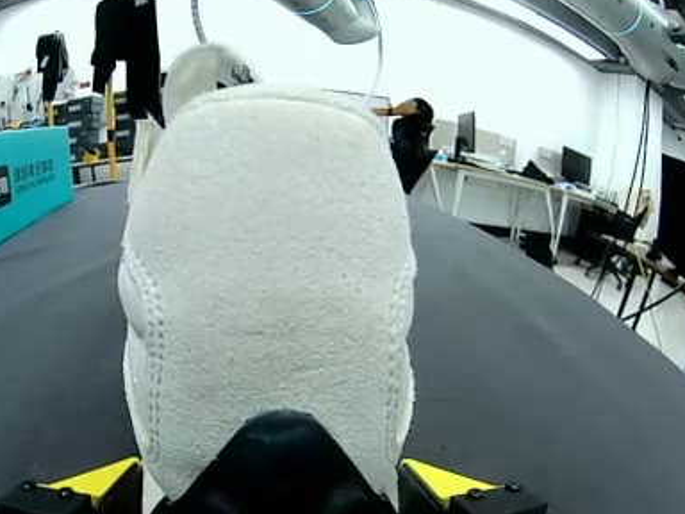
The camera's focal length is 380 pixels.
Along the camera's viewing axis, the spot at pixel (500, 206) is 3.86 metres out.
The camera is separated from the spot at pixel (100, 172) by 2.73 metres.
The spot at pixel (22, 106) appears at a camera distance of 2.27 metres.
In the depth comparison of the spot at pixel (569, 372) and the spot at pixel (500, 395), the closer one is the spot at pixel (500, 395).
